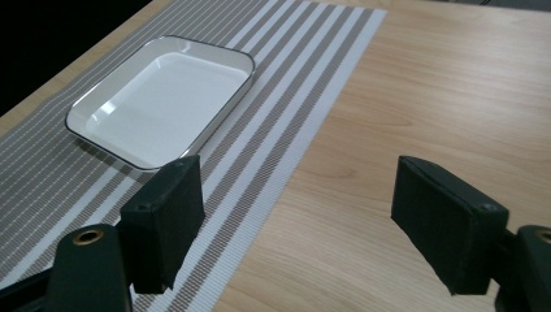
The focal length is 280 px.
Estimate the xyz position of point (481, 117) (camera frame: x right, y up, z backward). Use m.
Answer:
(0.161, 0.030, -0.219)

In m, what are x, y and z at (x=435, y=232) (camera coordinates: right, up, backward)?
(0.045, -0.021, -0.078)

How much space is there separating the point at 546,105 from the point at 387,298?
7.71 inches

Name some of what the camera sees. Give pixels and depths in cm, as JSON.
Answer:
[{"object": "white tray", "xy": [163, 98], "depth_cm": 28.8}]

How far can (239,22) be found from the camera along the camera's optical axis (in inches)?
13.74

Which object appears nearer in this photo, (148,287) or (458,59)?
(148,287)

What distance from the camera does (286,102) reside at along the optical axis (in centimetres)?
26.0

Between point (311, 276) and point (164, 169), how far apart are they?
0.408ft

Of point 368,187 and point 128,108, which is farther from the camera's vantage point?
point 128,108

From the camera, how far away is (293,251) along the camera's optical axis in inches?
7.18

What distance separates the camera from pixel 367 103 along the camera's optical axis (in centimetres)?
24.5

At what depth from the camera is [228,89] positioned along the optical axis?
281 mm

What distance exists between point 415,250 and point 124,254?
0.16 meters

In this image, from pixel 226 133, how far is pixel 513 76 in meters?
0.25

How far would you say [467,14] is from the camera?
294mm

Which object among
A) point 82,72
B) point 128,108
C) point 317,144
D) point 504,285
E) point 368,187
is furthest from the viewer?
point 82,72

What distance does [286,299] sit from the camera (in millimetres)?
167

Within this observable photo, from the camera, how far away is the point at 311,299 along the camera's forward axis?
16.5 cm
